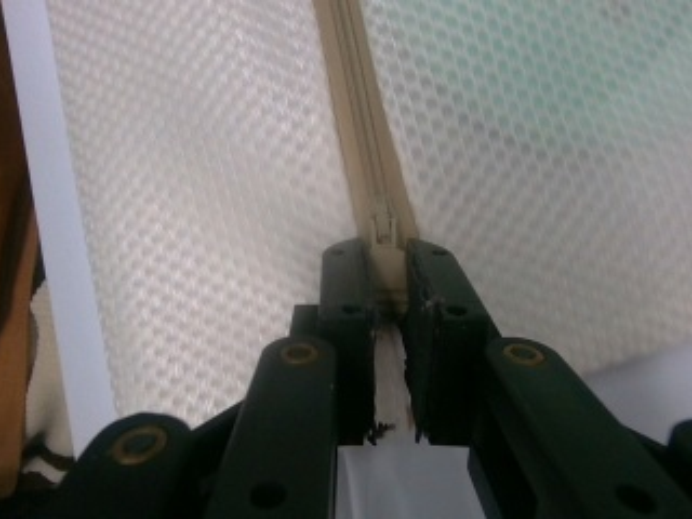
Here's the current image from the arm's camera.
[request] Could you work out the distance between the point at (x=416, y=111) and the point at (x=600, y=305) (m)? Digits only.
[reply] 0.073
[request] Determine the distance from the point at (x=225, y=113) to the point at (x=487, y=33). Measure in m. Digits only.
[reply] 0.079
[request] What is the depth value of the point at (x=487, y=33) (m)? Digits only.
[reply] 0.135
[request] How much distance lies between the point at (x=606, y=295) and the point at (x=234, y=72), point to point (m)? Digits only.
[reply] 0.122
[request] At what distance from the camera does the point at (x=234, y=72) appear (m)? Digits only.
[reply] 0.136
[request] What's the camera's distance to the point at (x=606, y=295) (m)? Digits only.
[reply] 0.128
